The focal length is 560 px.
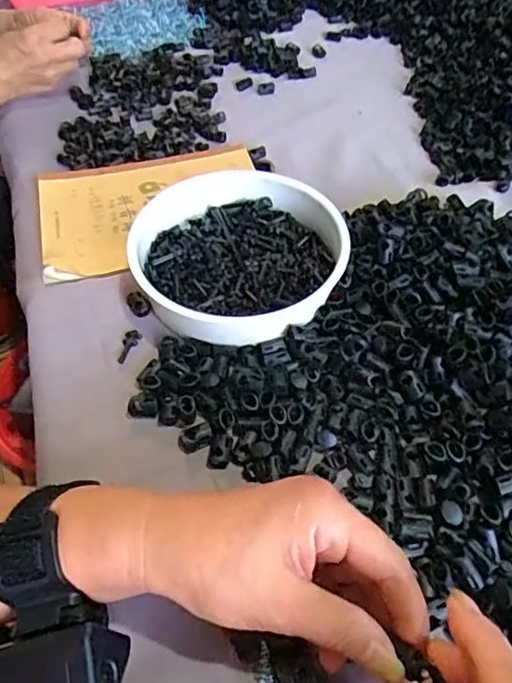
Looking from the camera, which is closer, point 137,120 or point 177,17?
point 137,120

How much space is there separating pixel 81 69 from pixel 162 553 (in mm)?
604

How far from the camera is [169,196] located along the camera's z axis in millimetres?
448

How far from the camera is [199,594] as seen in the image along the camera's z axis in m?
0.246

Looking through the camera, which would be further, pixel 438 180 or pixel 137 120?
pixel 137 120

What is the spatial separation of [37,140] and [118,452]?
1.472ft

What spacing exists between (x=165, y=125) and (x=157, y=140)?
3.6 centimetres

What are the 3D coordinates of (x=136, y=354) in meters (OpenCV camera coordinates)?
(-0.088, 0.009, 0.405)

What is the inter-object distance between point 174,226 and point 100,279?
0.248 feet

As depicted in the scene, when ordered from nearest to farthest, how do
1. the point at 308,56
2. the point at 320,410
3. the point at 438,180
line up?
the point at 320,410, the point at 438,180, the point at 308,56

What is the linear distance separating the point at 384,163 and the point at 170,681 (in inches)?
19.10

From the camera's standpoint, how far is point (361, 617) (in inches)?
9.83

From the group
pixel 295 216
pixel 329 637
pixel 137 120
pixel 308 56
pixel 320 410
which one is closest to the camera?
pixel 329 637

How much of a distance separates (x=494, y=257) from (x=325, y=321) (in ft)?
0.439

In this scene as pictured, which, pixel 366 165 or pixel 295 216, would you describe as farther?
pixel 366 165

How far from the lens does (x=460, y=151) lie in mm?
556

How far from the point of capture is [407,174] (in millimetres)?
562

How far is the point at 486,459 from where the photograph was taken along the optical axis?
337 mm

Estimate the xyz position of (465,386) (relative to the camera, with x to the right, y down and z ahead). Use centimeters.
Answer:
(13.2, 2.8, 35.5)

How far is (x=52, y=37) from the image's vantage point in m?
0.602

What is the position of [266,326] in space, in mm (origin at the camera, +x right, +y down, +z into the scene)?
(7, -11, 386)

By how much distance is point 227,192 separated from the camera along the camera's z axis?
47.3 centimetres

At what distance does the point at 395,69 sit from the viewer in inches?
26.43
